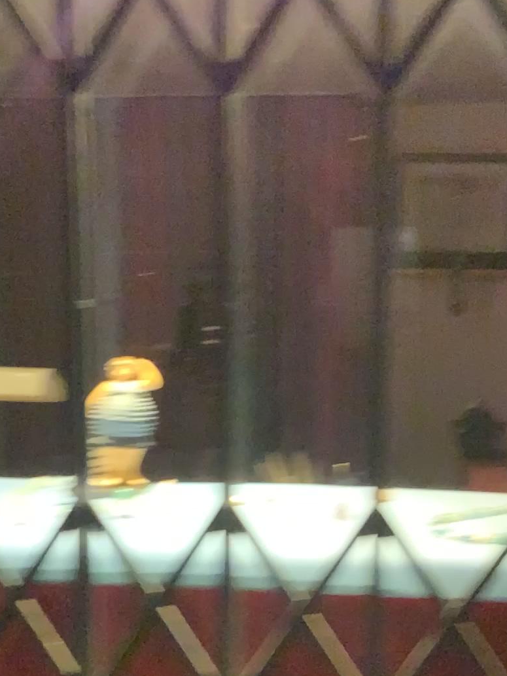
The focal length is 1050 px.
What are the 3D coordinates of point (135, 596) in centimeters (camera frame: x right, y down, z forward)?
(-13, 28, 115)

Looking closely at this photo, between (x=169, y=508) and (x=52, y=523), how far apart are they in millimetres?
140

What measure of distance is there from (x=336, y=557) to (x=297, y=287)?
3.24 meters

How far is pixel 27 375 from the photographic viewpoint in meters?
4.44

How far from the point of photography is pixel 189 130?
14.2ft

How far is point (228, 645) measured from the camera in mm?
1139

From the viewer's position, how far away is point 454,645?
1.07 meters

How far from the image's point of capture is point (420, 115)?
463 centimetres

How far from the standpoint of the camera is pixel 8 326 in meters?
4.42

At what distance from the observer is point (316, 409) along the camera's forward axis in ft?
14.7

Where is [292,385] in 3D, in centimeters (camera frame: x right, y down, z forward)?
(16, 20, 439)

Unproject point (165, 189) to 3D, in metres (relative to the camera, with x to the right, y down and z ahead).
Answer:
(-0.36, -0.61, 4.34)

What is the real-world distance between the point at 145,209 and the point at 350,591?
3.38 metres

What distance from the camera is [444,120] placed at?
461 centimetres

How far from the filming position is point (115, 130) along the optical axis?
4.36 m
